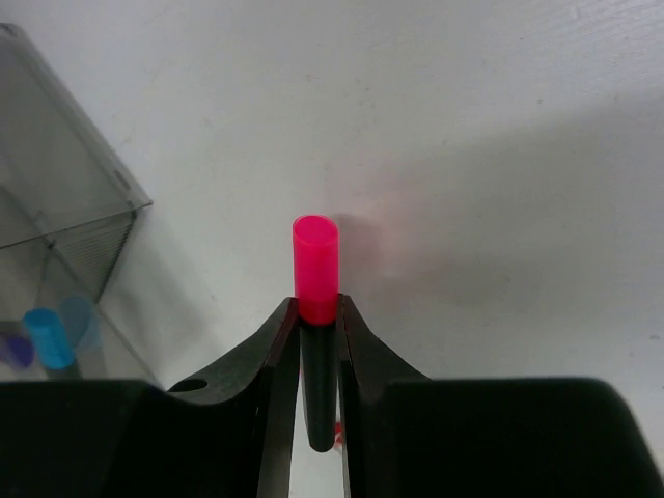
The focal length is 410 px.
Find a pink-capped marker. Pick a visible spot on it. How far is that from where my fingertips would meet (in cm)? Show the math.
Where the fingertips would meet: at (319, 305), depth ~ 14.9 cm
Pink-capped marker: at (316, 259), depth ~ 13.5 cm
Ahead = object depth - fingertip depth = 13.5 - 14.9 = -1.4 cm
Right of the fingertips ~ 0.0 cm
Down from the fingertips ~ -1.7 cm
Straight-line distance = sqrt(ahead**2 + right**2 + down**2) = sqrt((-1.4)**2 + 0.0**2 + (-1.7)**2) = 2.2 cm
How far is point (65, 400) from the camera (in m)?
0.03
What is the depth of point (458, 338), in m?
0.16
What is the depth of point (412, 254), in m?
0.16
